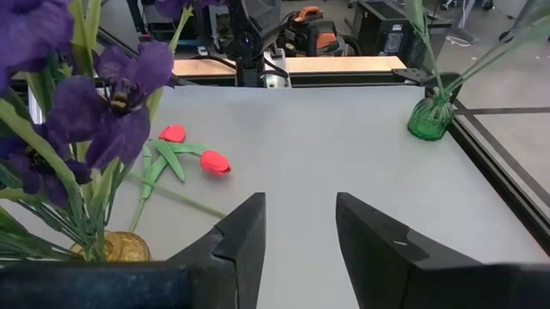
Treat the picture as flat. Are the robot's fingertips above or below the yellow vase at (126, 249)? The robot's fingertips appear above the yellow vase at (126, 249) in the picture.
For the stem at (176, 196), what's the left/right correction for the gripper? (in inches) Relative to the jaws, the side-to-side position of the stem at (176, 196) is 6.0 inches to the left.
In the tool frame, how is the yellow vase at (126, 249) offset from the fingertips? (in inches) The hand-frame displacement from the fingertips to the yellow vase at (126, 249) is 5.7 inches to the left, 4.3 inches down and 4.2 inches forward.
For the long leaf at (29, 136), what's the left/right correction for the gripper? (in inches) Relative to the jaws, the side-to-side position of the long leaf at (29, 136) is 3.1 inches to the left.
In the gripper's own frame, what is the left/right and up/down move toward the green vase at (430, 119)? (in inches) The sideways and vertical offset from the gripper's axis to the green vase at (430, 119) is 9.9 inches to the right and 2.0 inches down.
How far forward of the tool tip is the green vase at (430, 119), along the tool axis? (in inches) The approach depth from the fingertips to the green vase at (430, 119) is about 14.4 inches.
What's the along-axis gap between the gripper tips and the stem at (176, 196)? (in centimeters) Looking down the gripper's axis, the fingertips are behind the stem at (176, 196) by 24.9 centimeters.
